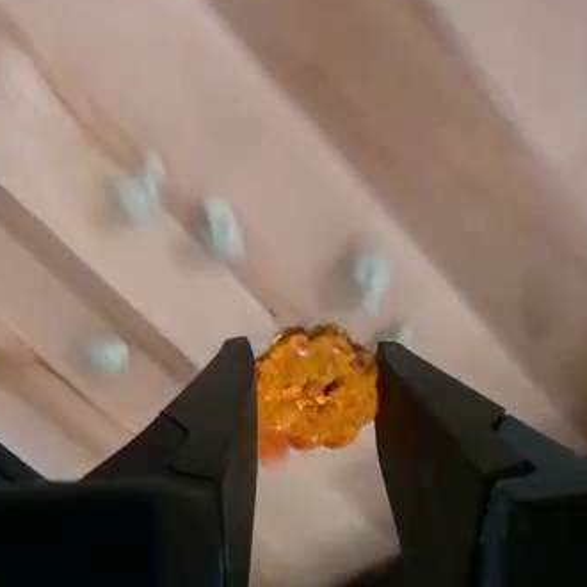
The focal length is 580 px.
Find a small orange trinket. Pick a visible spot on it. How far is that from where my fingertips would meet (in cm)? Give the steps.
Where the fingertips would meet: at (328, 364), depth: about 10.9 cm
Small orange trinket: at (313, 390), depth: about 10.0 cm
Forward = object depth - fingertip depth = 10.0 - 10.9 = -0.9 cm
Right of the fingertips: about -0.3 cm
Down from the fingertips: about 0.3 cm
Straight-line distance = sqrt(forward^2 + right^2 + down^2) = sqrt((-0.9)^2 + (-0.3)^2 + 0.3^2) = 1.0 cm
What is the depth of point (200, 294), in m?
0.192
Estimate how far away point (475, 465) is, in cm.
6.3
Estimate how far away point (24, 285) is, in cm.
19.8
